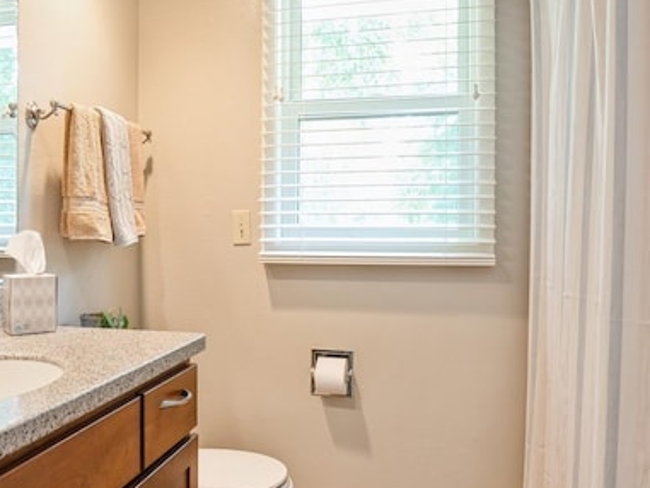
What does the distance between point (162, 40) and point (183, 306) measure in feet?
3.27

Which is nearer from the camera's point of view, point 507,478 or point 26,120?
point 26,120

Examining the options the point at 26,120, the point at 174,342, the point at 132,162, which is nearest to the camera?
the point at 174,342

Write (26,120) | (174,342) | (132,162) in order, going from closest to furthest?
1. (174,342)
2. (26,120)
3. (132,162)

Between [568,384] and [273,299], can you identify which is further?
[273,299]

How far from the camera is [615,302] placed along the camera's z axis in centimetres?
114

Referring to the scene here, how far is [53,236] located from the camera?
1668mm

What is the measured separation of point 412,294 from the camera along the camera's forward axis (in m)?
2.00

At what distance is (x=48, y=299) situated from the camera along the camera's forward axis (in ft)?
4.72

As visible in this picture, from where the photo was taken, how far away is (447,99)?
194cm

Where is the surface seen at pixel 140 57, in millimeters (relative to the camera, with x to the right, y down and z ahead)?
(-697, -706, 2136)

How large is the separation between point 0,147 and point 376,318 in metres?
1.26

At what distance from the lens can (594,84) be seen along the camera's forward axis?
1393 mm

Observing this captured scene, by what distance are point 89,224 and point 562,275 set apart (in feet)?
4.23

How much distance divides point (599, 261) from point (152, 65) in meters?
1.64

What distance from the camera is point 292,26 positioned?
2029 millimetres

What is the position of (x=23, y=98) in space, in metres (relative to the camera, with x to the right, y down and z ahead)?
(-0.82, -0.39, 1.50)

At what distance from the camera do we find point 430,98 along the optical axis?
1949 mm

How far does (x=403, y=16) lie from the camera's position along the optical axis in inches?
76.8

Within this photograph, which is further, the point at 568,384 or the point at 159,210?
the point at 159,210

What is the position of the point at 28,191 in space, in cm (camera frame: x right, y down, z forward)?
(-81, -14, 154)

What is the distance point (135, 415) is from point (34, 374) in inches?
9.3

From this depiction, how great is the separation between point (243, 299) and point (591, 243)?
1152mm
